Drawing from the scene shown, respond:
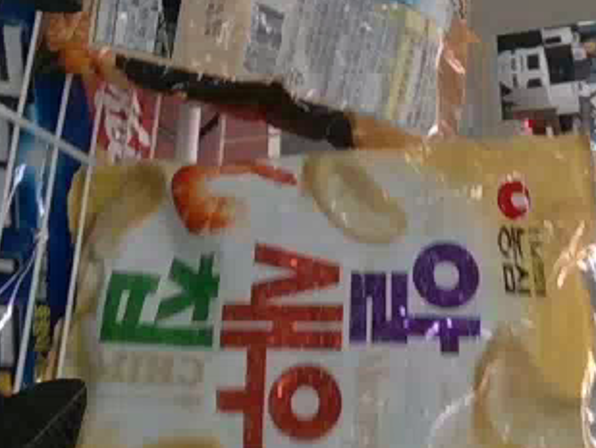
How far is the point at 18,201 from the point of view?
0.369m

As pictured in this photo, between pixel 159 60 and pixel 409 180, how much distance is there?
0.401 feet

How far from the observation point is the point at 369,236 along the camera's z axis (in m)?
0.310

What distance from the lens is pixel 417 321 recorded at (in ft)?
0.976

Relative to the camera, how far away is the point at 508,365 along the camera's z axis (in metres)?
0.293

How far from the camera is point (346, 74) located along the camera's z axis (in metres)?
0.359

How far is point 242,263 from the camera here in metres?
0.314

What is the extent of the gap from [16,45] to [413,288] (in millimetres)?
219

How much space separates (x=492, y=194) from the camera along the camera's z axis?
31.4 cm

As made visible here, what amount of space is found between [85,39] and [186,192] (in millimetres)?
77

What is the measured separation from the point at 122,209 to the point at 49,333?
0.073m

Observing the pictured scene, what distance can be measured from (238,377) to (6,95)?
17.8 centimetres

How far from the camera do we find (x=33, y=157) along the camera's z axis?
1.219 feet

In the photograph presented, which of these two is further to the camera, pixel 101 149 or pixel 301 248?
pixel 101 149

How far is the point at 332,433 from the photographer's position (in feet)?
0.958

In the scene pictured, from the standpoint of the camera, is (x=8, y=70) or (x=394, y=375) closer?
(x=394, y=375)

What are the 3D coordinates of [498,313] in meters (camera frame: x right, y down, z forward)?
(0.080, 0.036, 0.298)

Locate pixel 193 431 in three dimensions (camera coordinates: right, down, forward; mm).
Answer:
(-39, 80, 303)

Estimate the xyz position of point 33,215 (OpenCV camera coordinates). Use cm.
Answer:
(-12.2, -0.4, 37.0)

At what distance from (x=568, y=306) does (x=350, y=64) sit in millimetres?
150
